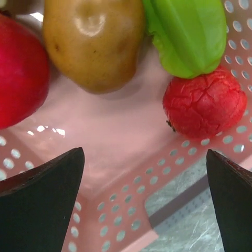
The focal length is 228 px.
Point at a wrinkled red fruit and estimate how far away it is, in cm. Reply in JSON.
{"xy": [204, 102], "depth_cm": 16.9}
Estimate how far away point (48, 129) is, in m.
0.202
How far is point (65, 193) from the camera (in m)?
0.118
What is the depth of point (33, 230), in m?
0.087
